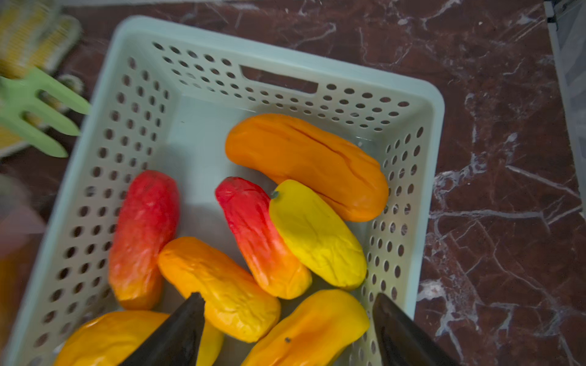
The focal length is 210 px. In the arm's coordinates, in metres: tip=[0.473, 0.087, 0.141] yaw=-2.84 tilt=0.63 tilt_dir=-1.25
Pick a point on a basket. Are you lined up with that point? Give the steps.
Basket: pixel (284, 61)
Where the gripper would land if it went straight down: (288, 264)
Gap right in the picture ≈ -0.002 m
Gap up in the picture ≈ 0.147 m
Picture right, in the arm's axes = (cos(yaw), sin(yaw)) = (cos(-2.84), sin(-2.84)) = (-0.955, -0.297)
Picture up, in the arm's axes = (-sin(yaw), cos(yaw)) = (0.297, -0.955)
Move = gap right * picture right + gap up * picture up = -0.002 * (-0.955, -0.297) + 0.147 * (0.297, -0.955) = (0.046, -0.140) m
Goal = tip + move = (0.473, 0.087) + (0.046, -0.140) = (0.519, -0.053) m
Length of the move = sqrt(0.046^2 + (-0.140)^2) = 0.147 m
Lined up (within 0.02 m)? 0.147 >= 0.02, so no
